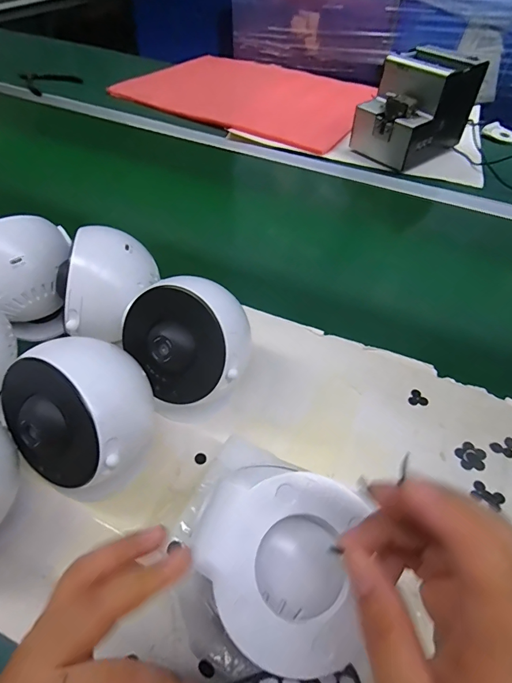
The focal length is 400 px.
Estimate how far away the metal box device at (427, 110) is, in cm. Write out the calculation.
Endpoints: (438, 47), (390, 169)
True size ≈ 23.7 cm
Apparent size = √((438 − 390)² + (169 − 47)²) = 131 px
Distance = focal length × true size / apparent size = 400 × 23.7 / 131 = 72.4 cm
